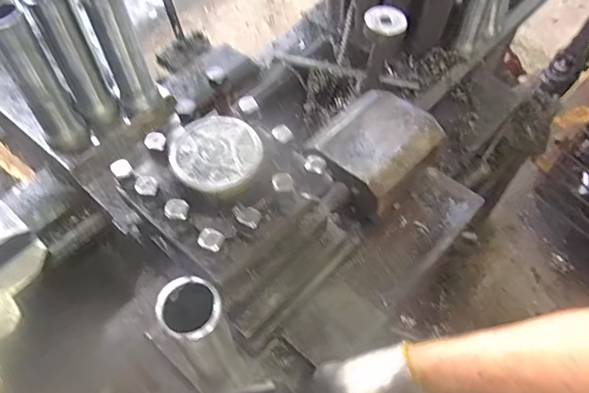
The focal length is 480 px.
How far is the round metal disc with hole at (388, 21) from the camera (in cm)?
64.2
